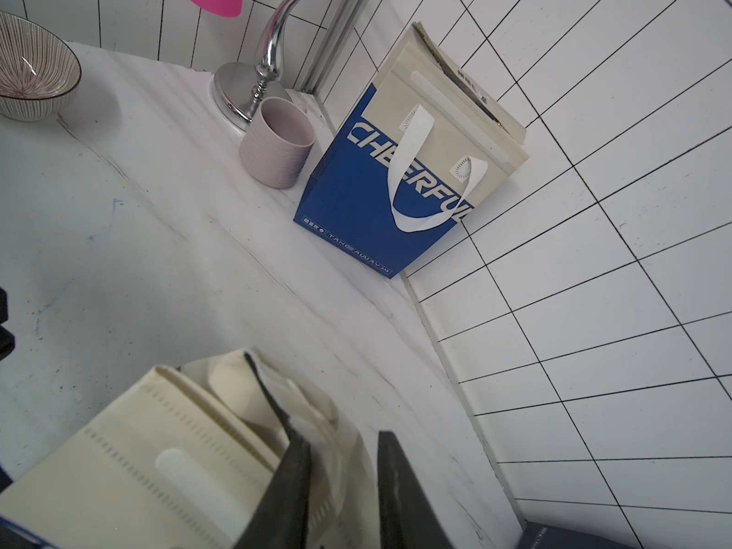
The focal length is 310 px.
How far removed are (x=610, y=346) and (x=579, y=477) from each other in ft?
0.640

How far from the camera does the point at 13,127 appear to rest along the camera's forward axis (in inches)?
12.10

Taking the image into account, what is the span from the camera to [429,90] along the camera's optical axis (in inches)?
13.75

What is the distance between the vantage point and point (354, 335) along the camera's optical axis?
470 millimetres

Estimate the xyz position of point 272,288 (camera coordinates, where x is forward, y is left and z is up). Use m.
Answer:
(0.418, 0.131, -0.018)

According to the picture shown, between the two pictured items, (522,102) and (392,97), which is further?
(522,102)

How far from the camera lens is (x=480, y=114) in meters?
0.363

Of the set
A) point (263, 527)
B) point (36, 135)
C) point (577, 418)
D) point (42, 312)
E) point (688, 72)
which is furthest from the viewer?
point (577, 418)

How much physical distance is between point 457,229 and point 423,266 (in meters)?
0.094

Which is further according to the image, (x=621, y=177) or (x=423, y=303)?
(x=423, y=303)

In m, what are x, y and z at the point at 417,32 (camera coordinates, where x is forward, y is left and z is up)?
(0.352, -0.056, 0.254)

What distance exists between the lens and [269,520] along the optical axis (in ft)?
0.202

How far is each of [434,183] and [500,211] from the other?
142mm

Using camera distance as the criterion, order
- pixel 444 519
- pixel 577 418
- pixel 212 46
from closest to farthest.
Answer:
pixel 444 519, pixel 577 418, pixel 212 46

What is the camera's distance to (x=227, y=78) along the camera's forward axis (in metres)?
0.506

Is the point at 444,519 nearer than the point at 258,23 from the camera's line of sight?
Yes

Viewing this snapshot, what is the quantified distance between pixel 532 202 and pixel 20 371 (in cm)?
59.9

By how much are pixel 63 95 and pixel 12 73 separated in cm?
8.3

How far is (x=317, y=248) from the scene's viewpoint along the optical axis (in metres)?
0.498

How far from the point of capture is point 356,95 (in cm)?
64.4

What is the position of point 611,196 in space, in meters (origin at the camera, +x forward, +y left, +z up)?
(0.401, -0.299, 0.089)

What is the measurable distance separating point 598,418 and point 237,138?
0.662 meters

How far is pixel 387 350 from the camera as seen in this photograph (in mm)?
497
